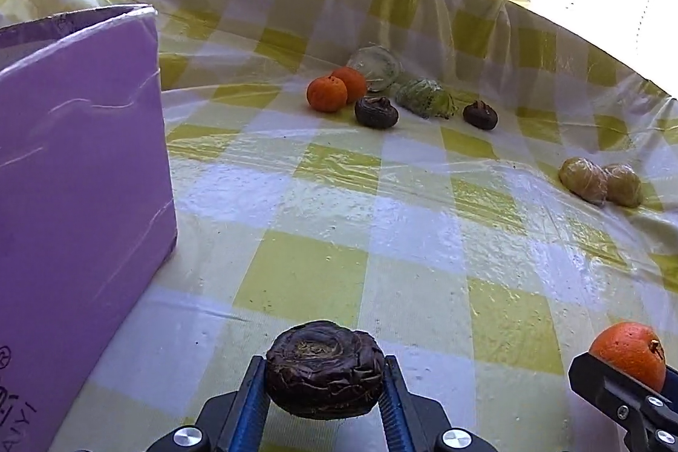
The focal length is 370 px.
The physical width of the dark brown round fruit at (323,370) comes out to 3.4 cm.
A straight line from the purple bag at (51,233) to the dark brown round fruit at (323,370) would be 9.0 cm long.
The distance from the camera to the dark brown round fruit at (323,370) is 10.4 cm.
